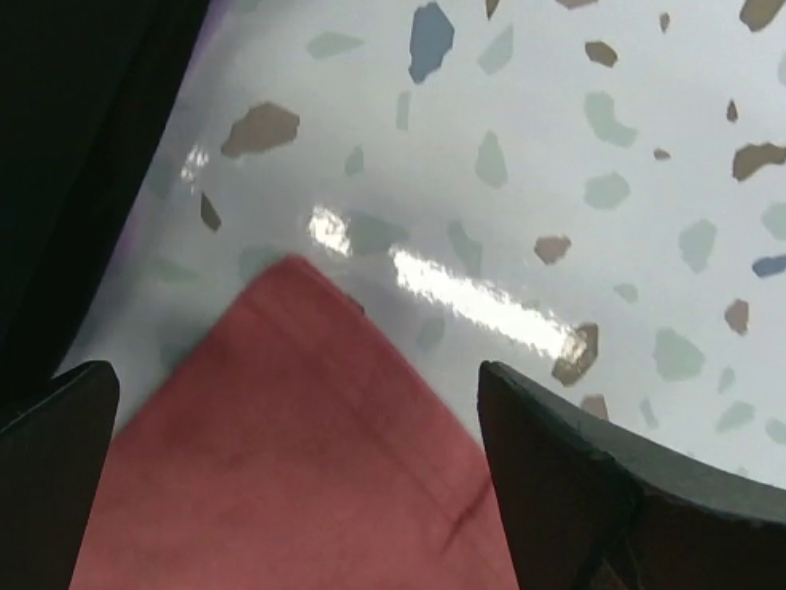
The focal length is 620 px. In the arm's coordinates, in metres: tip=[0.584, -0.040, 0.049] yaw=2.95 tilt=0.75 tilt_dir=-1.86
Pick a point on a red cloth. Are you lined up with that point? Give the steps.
Red cloth: pixel (295, 498)
Where the gripper would land if it went straight down: (289, 345)
Offset right in the image: about 0.001 m
Offset up in the image: about -0.048 m
Image right, in the arm's axes = (cos(yaw), sin(yaw)) = (cos(2.95), sin(2.95)) = (-0.982, 0.190)
Image up, in the arm's axes = (-sin(yaw), cos(yaw)) = (-0.190, -0.982)
Move = offset right * image right + offset up * image up = 0.001 * (-0.982, 0.190) + (-0.048) * (-0.190, -0.982) = (0.008, 0.047) m
Goal = tip + move = (0.584, -0.040) + (0.008, 0.047) = (0.592, 0.007) m
Distance to move = sqrt(0.008^2 + 0.047^2) = 0.048 m
Lined up (within 0.02 m)? 0.048 >= 0.02, so no
